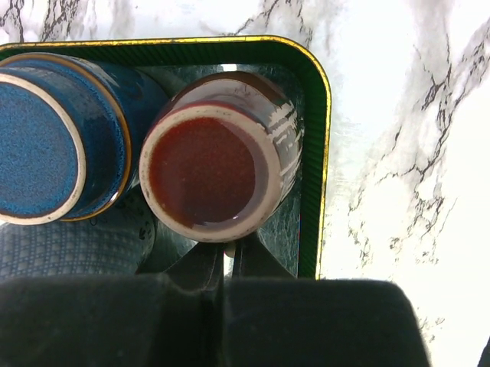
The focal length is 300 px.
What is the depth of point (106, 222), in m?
0.149
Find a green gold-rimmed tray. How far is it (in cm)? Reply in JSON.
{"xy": [264, 50], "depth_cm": 14.3}
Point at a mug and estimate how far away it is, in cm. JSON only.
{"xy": [77, 116], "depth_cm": 9.3}
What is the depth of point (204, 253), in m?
0.097
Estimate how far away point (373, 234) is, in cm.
18.5
